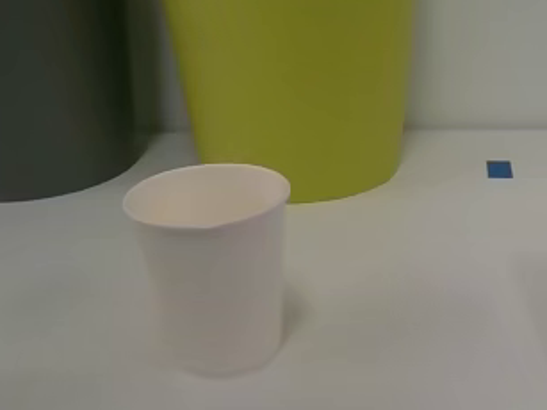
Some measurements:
Prompt: What gripper opening do I need for the small white paper cup? Tell me briefly.
Response: About 6.0 cm across.

Prompt: Who's farther from the camera here, the small white paper cup or the gray bin? Tell me briefly.
Response: The gray bin, I'd say.

Prompt: Work out how long the small white paper cup is. Answer in a sentence.
Response: I'd guess 9.9 cm.

